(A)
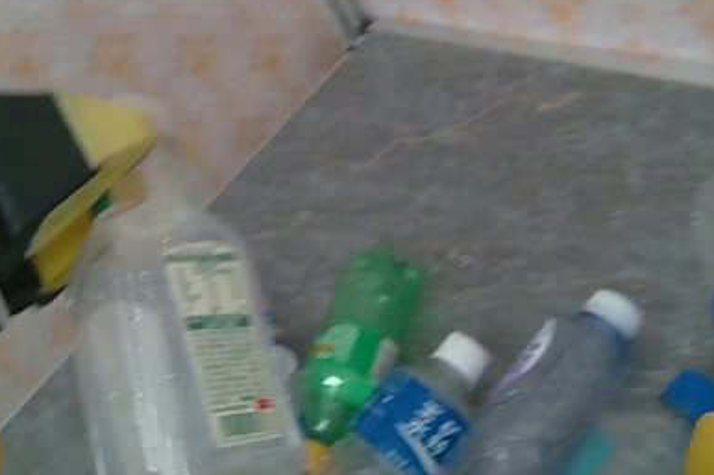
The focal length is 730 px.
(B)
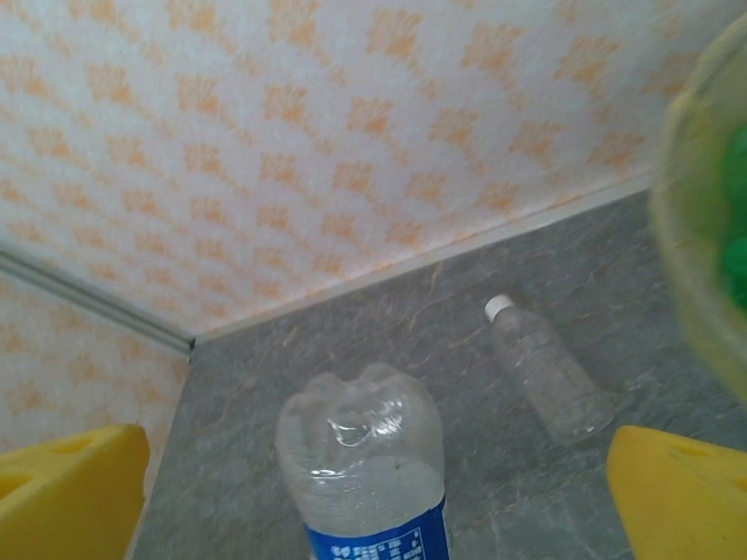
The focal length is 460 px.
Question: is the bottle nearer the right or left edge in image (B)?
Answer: right

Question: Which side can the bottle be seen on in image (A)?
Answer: left

